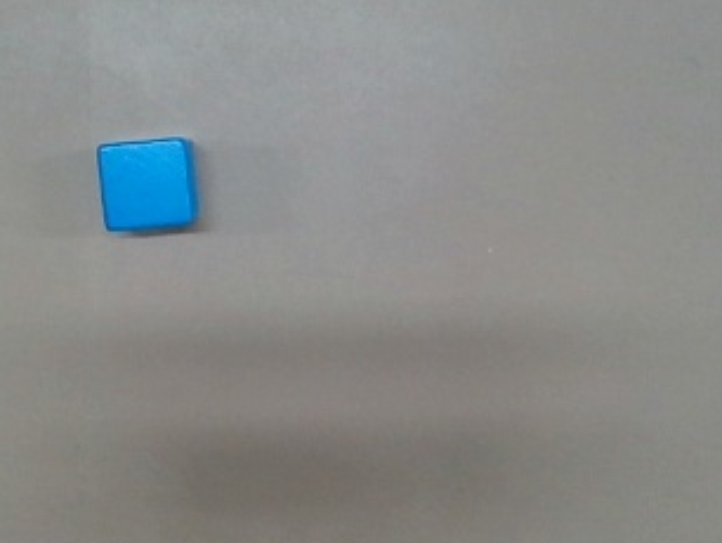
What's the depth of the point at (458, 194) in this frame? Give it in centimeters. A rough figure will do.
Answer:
57 centimeters
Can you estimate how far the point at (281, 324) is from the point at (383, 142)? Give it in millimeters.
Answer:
130 millimeters
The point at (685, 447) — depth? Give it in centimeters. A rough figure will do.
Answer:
61 centimeters
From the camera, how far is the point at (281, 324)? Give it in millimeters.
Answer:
575 millimeters
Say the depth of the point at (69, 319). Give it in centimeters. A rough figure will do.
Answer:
56 centimeters
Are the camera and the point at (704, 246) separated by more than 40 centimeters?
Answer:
yes
